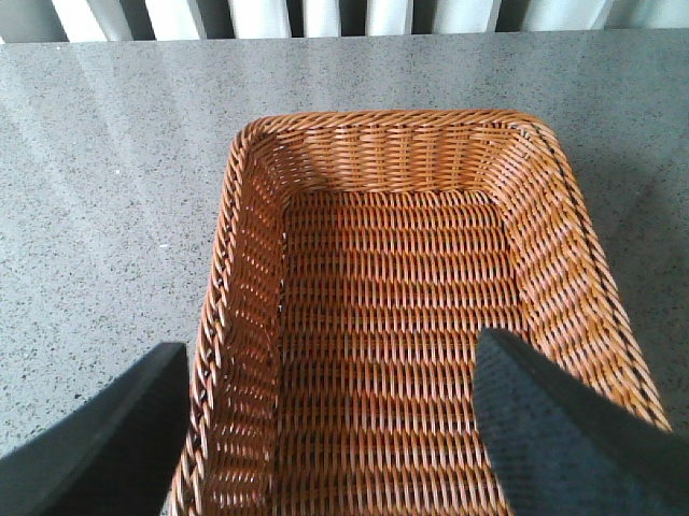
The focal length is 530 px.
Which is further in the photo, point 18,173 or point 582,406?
point 18,173

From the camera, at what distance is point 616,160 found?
475mm

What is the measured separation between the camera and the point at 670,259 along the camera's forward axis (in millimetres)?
410

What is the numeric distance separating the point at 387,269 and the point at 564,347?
0.13 meters

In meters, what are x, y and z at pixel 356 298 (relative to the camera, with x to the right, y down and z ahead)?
(0.008, 0.046, 0.376)

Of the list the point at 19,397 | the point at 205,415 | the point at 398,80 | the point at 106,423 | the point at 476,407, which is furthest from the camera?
the point at 398,80

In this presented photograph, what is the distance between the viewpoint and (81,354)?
0.36 m

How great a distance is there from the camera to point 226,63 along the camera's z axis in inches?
22.35

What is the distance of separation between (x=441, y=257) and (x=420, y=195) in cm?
6.3

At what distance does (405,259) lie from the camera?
1.294 feet

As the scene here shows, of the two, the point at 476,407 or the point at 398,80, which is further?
the point at 398,80

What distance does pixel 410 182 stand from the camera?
43.3 cm

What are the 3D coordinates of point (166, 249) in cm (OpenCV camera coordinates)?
(-14.0, 1.2, 41.6)

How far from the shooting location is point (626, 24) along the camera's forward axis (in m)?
0.62

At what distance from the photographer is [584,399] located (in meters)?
0.08

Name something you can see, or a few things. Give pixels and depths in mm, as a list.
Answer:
- brown wicker basket (249,215): 373 mm

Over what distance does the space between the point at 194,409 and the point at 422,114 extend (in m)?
0.27

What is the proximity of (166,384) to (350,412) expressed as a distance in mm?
248
